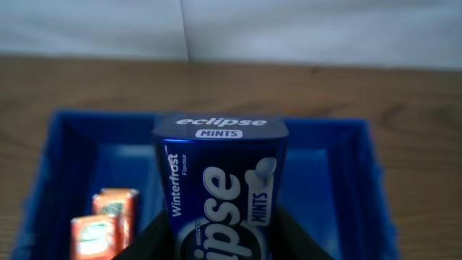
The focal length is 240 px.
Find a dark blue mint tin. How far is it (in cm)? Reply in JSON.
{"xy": [220, 152], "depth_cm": 5.9}
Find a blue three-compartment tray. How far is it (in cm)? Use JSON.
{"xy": [98, 154], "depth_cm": 27.2}
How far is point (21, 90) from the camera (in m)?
0.308
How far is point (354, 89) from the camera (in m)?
0.350
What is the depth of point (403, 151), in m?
0.317
